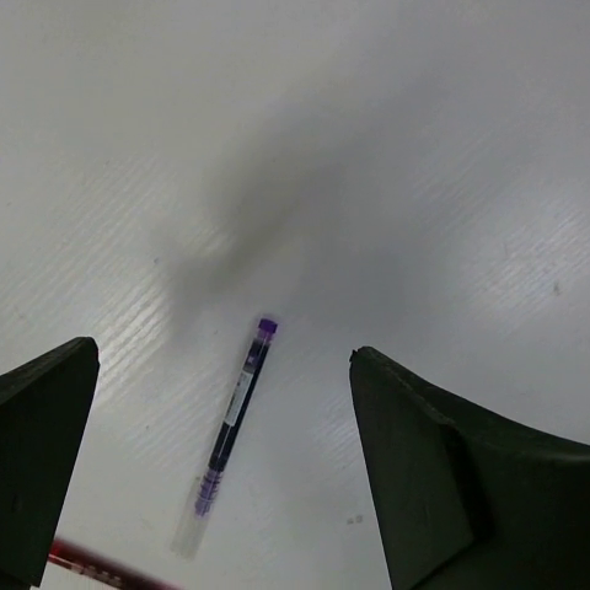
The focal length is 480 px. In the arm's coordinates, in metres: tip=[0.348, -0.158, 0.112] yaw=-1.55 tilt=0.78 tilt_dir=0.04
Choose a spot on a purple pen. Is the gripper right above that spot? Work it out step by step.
Purple pen: pixel (207, 488)
Spot straight below the gripper: (234, 311)
Offset right in the picture: about -0.014 m
Offset up in the picture: about -0.097 m
Picture right, in the arm's axes = (cos(yaw), sin(yaw)) = (cos(-1.55), sin(-1.55)) = (0.021, -1.000)
Picture up, in the arm's axes = (-sin(yaw), cos(yaw)) = (1.000, 0.021)
Move = offset right * picture right + offset up * picture up = -0.014 * (0.021, -1.000) + (-0.097) * (1.000, 0.021) = (-0.097, 0.012) m
New position = tip + move = (0.348, -0.158) + (-0.097, 0.012) = (0.251, -0.146) m
Distance to move = sqrt((-0.097)^2 + 0.012^2) = 0.098 m
Lined up (within 0.02 m)? 0.098 >= 0.02, so no
